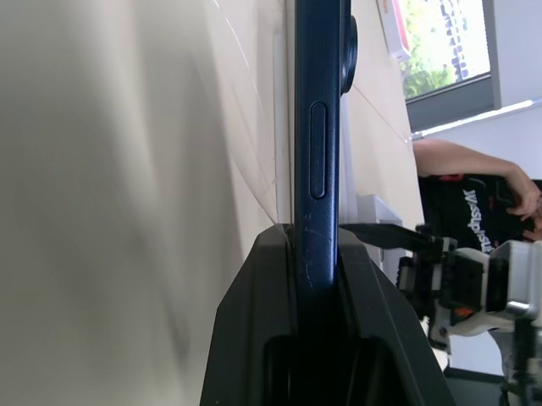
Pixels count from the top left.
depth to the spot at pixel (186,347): 13.9 centimetres
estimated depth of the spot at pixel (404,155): 56.0 centimetres
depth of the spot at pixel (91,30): 12.9 centimetres
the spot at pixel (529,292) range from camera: 18.8 centimetres
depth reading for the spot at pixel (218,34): 19.7 centimetres
